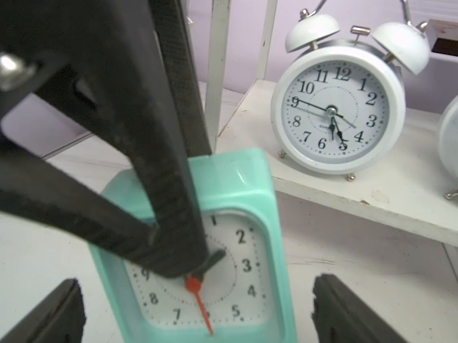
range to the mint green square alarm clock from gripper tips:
0.012 metres.
